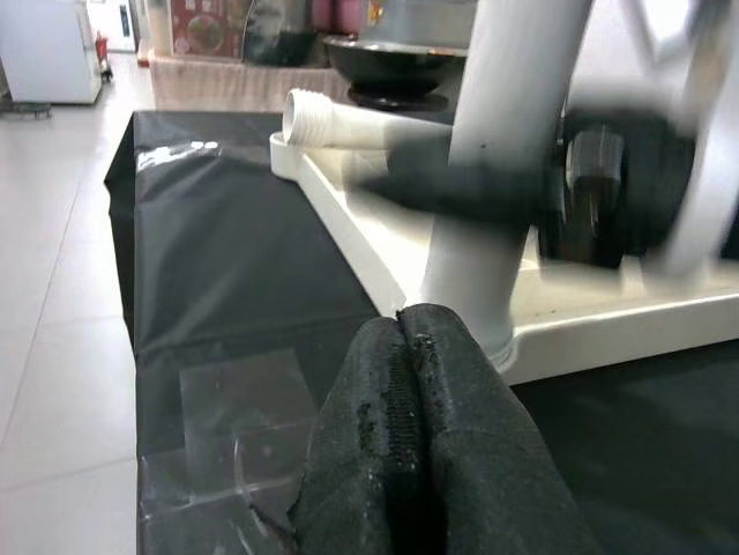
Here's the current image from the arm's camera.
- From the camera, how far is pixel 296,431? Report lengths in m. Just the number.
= 0.178
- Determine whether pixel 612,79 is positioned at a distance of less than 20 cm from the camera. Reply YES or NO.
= YES
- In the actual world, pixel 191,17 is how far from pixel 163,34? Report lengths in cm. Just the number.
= 6.4
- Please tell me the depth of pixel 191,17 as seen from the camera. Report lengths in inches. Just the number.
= 34.8
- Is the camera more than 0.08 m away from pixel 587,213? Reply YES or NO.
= YES
